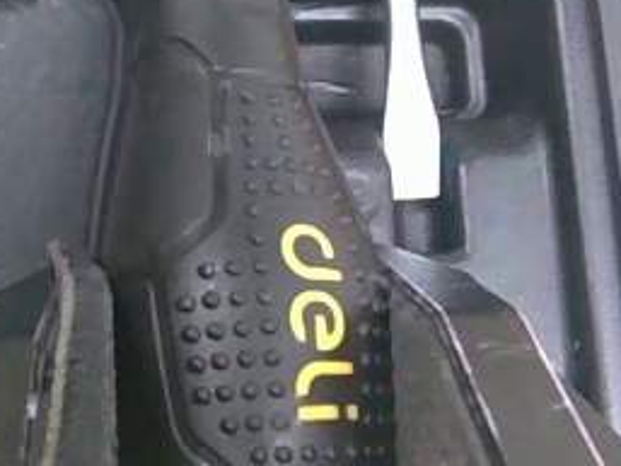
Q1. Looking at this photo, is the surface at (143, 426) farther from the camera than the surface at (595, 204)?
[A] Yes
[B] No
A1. B

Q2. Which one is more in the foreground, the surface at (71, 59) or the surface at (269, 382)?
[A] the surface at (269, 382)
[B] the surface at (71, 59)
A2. A

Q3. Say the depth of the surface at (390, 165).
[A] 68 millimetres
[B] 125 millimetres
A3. B

